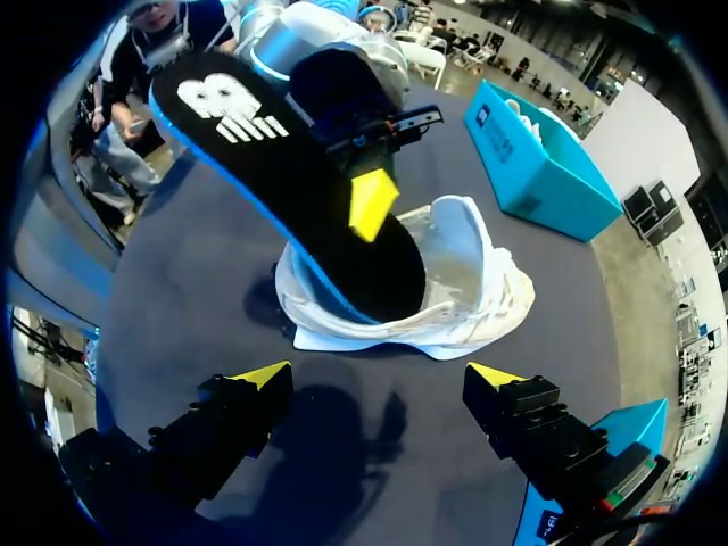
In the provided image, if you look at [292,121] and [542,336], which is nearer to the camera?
[292,121]

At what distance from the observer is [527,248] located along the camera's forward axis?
0.358 m

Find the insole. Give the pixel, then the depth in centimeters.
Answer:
[284,171], 9.4 centimeters

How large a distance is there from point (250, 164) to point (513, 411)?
132 mm

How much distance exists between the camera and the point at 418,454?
0.669ft

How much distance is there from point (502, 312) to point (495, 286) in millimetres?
42

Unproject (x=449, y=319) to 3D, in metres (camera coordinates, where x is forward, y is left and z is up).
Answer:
(0.172, -0.052, -0.029)

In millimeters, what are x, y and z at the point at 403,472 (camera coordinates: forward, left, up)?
(193, -25, -204)

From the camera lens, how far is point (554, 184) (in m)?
0.296

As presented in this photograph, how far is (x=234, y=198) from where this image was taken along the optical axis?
291mm

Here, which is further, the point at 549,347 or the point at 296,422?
the point at 549,347

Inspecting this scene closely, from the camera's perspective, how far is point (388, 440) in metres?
0.207

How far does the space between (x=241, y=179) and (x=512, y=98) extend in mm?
698

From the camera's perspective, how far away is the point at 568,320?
0.316 m

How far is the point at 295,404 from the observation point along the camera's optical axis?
0.677 ft

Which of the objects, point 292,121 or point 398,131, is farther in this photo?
point 398,131

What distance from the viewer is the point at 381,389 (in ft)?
0.752

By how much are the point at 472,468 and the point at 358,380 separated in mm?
179
